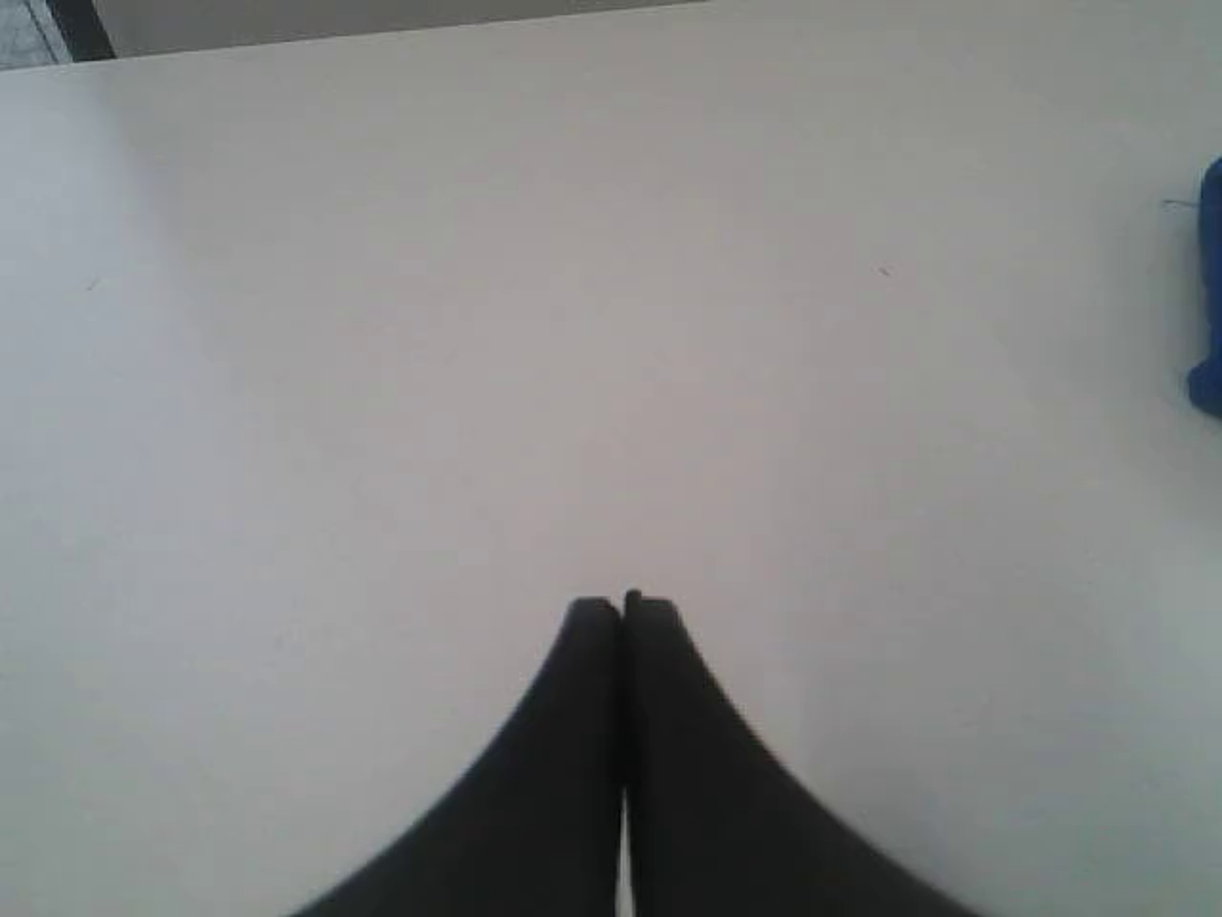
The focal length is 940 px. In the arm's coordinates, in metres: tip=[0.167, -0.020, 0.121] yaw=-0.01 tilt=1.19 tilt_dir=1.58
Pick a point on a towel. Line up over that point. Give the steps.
Towel: at (1207, 287)
Where the gripper would land: below the picture
Offset right in the picture ≈ 0.219 m
Offset up in the picture ≈ 0.230 m
Picture right, in the arm's axes = (cos(yaw), sin(yaw)) = (cos(-0.01), sin(-0.01)) = (1.000, -0.010)
Picture up, in the arm's axes = (-sin(yaw), cos(yaw)) = (0.010, 1.000)
Move = offset right × picture right + offset up × picture up = 0.219 × (1.000, -0.010) + 0.230 × (0.010, 1.000) = (0.221, 0.228) m
Target = tip + move = (0.167, -0.020) + (0.221, 0.228) = (0.388, 0.208) m
Distance to move = √(0.221² + 0.228²) = 0.318 m
Lined up before the move (within 0.02 m)? 0.318 ≥ 0.02, so no
